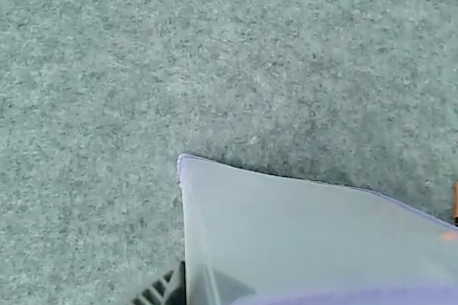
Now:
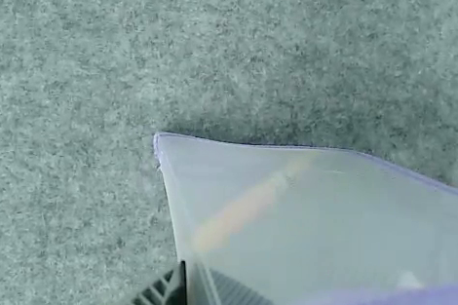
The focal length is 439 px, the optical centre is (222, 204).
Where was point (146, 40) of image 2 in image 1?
[178, 43]
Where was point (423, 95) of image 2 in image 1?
[432, 101]
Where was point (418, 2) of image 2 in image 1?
[422, 24]
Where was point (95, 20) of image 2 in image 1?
[133, 24]
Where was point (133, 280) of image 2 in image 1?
[152, 260]
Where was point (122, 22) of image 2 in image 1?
[157, 27]
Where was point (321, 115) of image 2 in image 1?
[337, 114]
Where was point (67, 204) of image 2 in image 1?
[93, 183]
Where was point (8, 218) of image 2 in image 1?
[34, 193]
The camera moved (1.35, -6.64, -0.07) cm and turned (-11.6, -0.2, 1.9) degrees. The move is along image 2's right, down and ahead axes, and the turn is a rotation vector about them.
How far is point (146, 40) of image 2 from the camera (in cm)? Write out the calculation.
Match in image 1: (178, 43)
Lens distortion: small
Without the rotation = (178, 43) rotated by (11.6, 0.2, -1.9) degrees = (168, -66)
Parallax in y = -66 - 40 = -106 px
Pixels from centre = -66 - 204 = -270 px
Depth = (focal length × move down - pixels from centre × move ahead) / parallax = (439 × (-6.64) - (-270) × (-0.07)) / (-106) = (-2914.96 - 18.9) / (-106) = -2933.86 / (-106) = 27.7 cm
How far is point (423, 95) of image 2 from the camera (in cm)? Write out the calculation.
Match in image 1: (432, 101)
Lens distortion: small
Without the rotation = (432, 101) rotated by (11.6, 0.2, -1.9) degrees = (444, -7)
Parallax in y = -7 - 95 = -102 px
Pixels from centre = -7 - 204 = -211 px
Depth = (focal length × move down - pixels from centre × move ahead) / parallax = (439 × (-6.64) - (-211) × (-0.07)) / (-102) = (-2914.96 - 14.77) / (-102) = -2929.73 / (-102) = 28.7 cm
